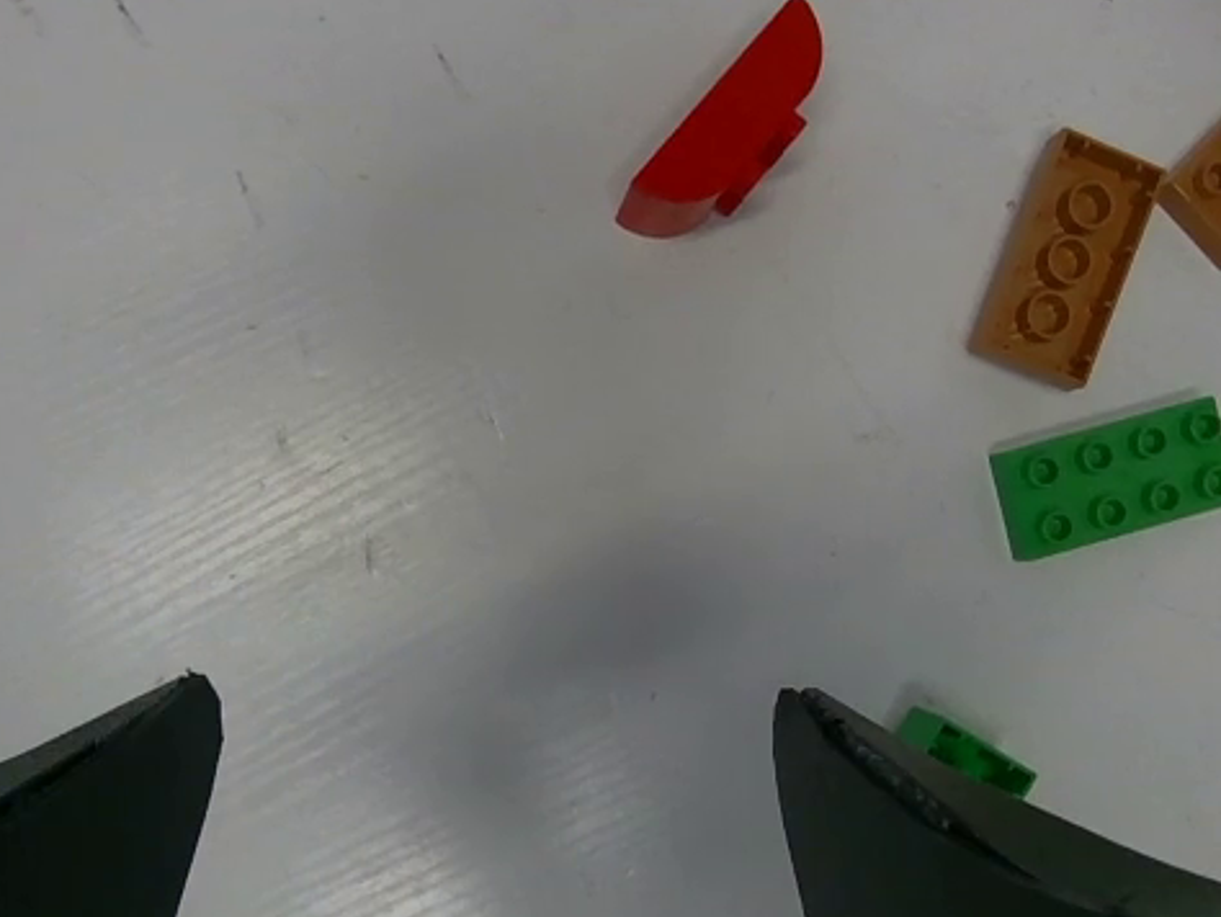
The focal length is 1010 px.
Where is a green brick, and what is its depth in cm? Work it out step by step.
Pixel: (1098, 482)
Opposite edges: (1100, 427), (1129, 531)
Size in the image = √((1129 − 1100)² + (531 − 427)²) = 108 px
Physical size ≈ 3.0 cm
Depth = focal length × physical size / size in the image = 1010 × 3.0 / 108 = 28.1 cm
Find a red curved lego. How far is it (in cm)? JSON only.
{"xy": [745, 122], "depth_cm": 24.4}
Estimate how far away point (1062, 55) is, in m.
0.279
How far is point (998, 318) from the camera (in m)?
0.276
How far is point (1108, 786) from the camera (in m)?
0.292
